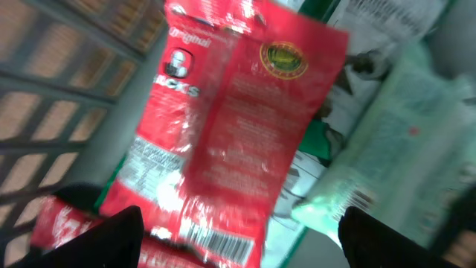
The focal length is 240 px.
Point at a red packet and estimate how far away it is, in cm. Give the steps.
Location: (231, 126)
Endpoints: (150, 95), (293, 154)
Span in pixels = √((293 - 150)² + (154 - 95)²) = 155 px
True span ≈ 9.0 cm
Distance = focal length · true span / span in pixels = 240 · 9.0 / 155 = 13.9 cm
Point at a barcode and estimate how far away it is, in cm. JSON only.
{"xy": [216, 240], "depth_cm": 13.8}
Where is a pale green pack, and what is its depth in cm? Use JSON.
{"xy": [401, 126], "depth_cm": 14.1}
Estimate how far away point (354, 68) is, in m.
0.153
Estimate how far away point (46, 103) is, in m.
0.121
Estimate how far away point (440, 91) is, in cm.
14.1
